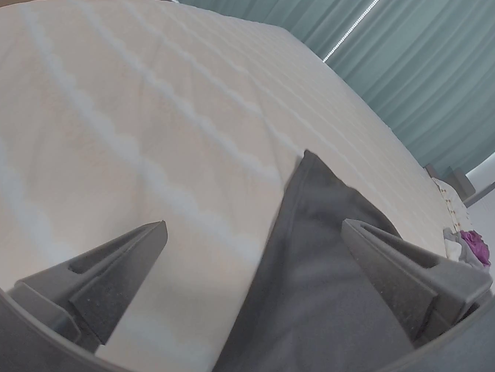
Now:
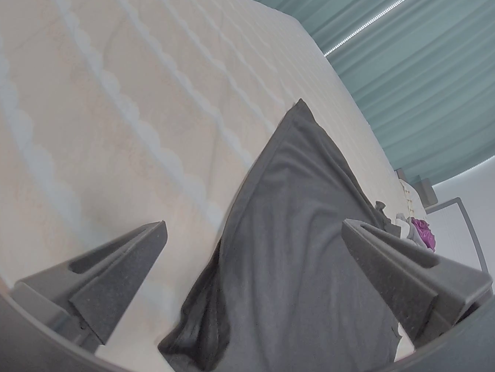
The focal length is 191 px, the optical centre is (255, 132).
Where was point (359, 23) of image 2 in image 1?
[353, 17]
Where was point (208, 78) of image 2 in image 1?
[93, 193]
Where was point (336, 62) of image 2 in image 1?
[338, 65]
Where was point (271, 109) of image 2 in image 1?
[251, 201]
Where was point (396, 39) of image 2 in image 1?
[396, 25]
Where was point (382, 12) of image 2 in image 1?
[375, 0]
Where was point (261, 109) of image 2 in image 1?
[229, 215]
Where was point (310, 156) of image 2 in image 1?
[338, 262]
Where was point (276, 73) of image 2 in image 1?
[260, 113]
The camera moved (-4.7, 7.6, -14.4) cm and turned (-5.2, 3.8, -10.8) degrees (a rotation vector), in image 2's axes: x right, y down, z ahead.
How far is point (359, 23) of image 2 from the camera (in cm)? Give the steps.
Match in image 1: (353, 17)
Lens distortion: too large to triangulate
Estimated depth ≈ 122.3 cm
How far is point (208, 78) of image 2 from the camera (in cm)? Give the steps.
Match in image 1: (93, 193)
Lens distortion: too large to triangulate
Estimated depth ≈ 22.8 cm
